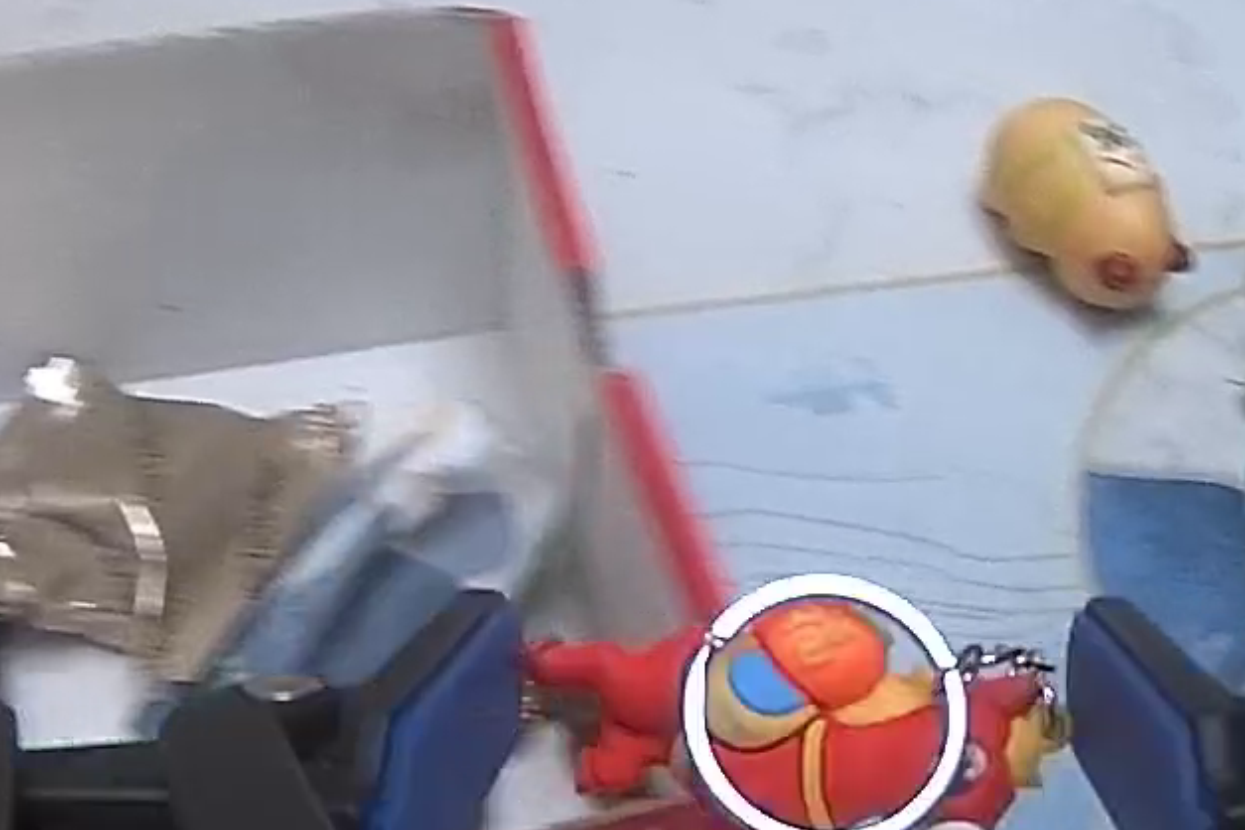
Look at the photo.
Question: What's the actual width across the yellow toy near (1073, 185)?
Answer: 0.05 metres, roughly.

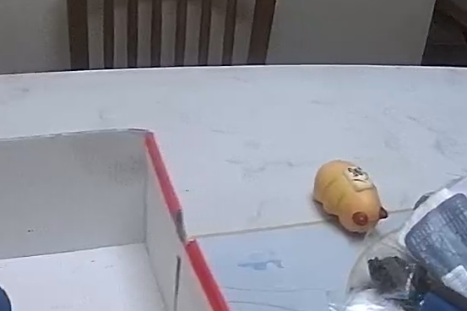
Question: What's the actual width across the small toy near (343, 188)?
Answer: 0.05 metres, roughly.

